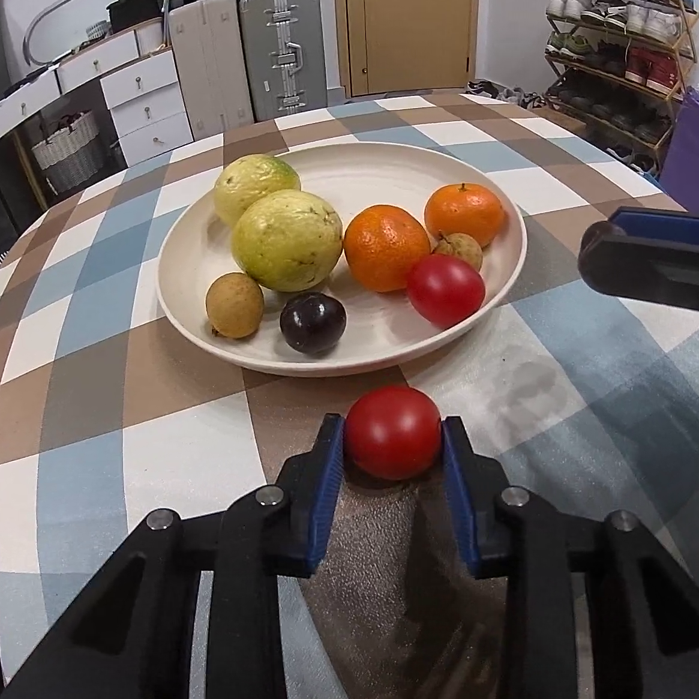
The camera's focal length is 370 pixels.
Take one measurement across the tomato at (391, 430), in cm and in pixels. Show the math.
Physical span ≈ 3.4 cm
Endpoints: (391, 385), (393, 481)
Span in pixels = sqrt((393 - 391)^2 + (481 - 385)^2) = 96 px
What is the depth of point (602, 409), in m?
0.16
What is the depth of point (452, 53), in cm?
219.8
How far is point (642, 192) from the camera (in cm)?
33.4
